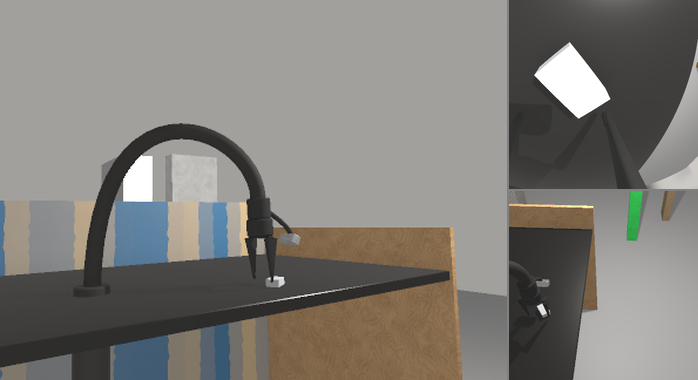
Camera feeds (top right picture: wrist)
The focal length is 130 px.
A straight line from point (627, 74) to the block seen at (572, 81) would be 0.058 m long.
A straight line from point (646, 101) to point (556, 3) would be 0.140 m long.
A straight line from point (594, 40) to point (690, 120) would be 2.314 m long.
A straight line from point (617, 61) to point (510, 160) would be 0.247 m long.
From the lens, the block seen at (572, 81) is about 0.094 m away.
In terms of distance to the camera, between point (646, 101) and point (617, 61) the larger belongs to point (646, 101).
